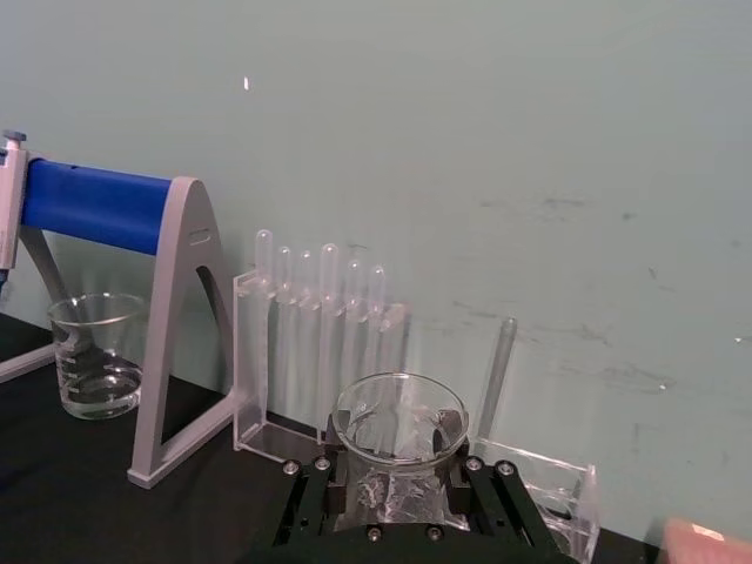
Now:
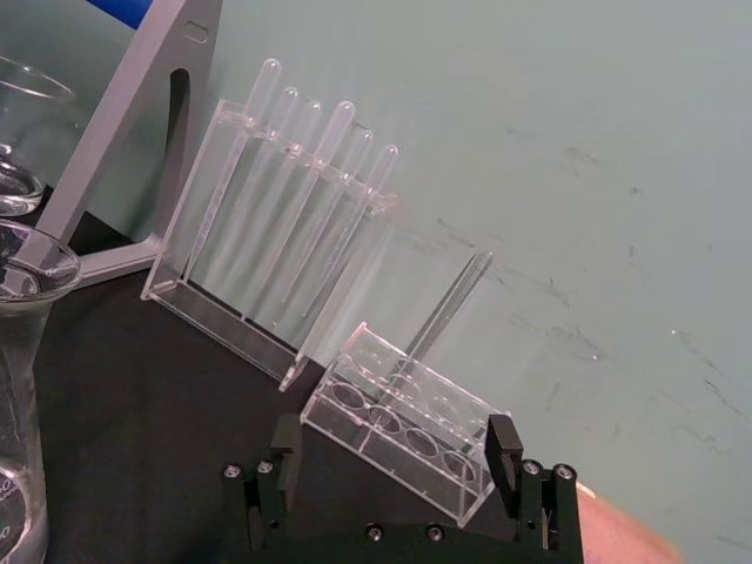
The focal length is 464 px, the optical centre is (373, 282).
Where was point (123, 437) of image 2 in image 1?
out of view
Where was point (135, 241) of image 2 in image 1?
[224, 395]
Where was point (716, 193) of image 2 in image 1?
[713, 190]
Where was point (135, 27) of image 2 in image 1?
[154, 253]
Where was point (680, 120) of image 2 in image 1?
[640, 136]
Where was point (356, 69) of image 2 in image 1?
[335, 202]
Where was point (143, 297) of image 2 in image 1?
[236, 448]
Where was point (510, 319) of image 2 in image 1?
[558, 373]
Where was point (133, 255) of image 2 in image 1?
[221, 413]
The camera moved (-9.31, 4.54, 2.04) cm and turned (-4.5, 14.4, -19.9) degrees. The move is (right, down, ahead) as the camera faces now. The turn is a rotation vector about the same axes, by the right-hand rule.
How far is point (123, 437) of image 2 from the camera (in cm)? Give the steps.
Same point in image 1: out of view, so can't triangulate
Depth ≈ 28.0 cm
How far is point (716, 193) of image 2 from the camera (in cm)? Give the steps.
Same point in image 1: (713, 190)
Lens distortion: small
With the camera's turn undone = (713, 190) rotated by (4.5, -14.4, 19.9) degrees = (577, 256)
Disparity in x = 577 - 716 = -139 px
Pixels from centre = 577 - 373 = 204 px
Depth = (focal length × move right - pixels from centre × move ahead) / disparity = (464 × (-9.31) - 204 × 2.04) / (-139) = (-4319.84 - 416.16) / (-139) = -4736 / (-139) = 34.1 cm
